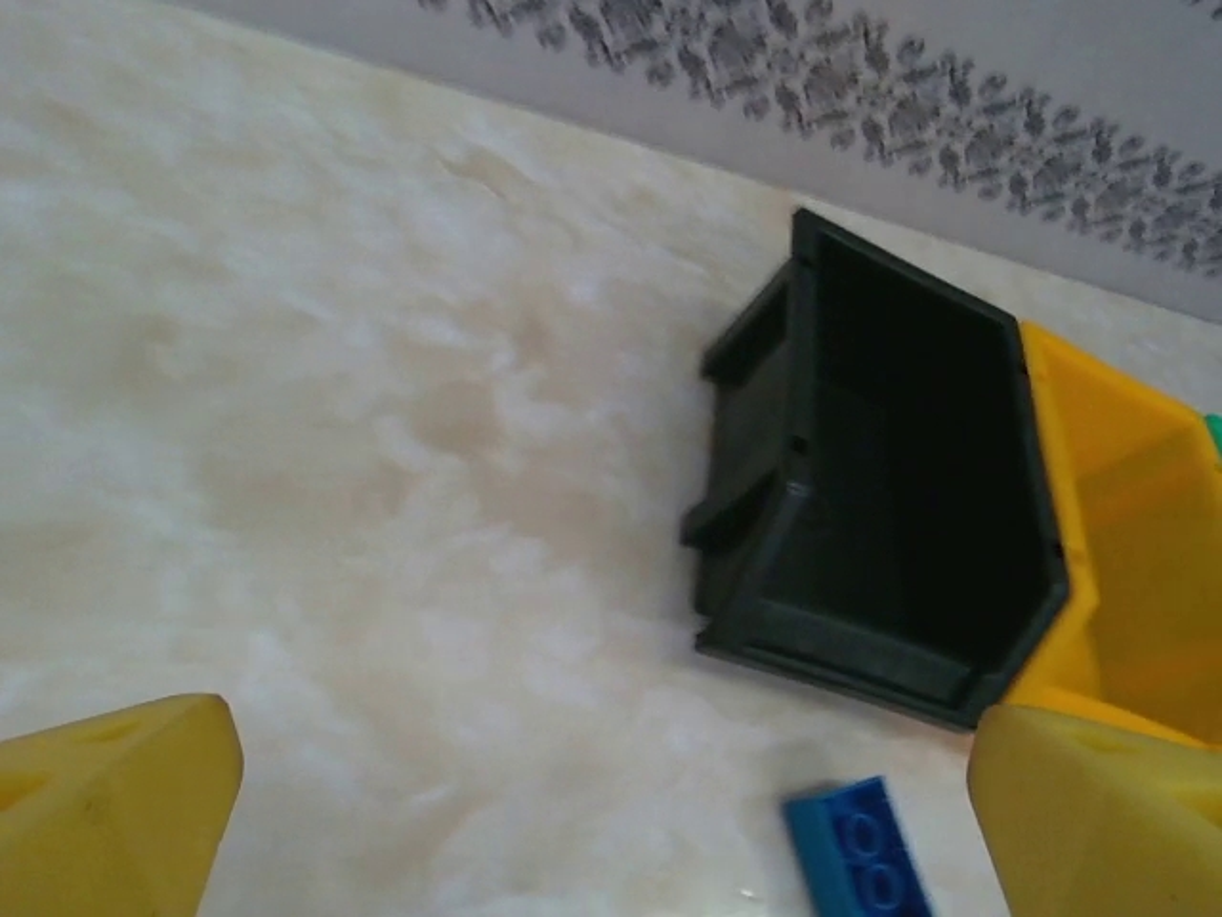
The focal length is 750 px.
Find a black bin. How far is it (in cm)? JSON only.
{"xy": [871, 530], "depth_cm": 35.0}
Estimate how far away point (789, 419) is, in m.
0.250
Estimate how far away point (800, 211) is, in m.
0.313
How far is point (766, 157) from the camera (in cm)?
44.3
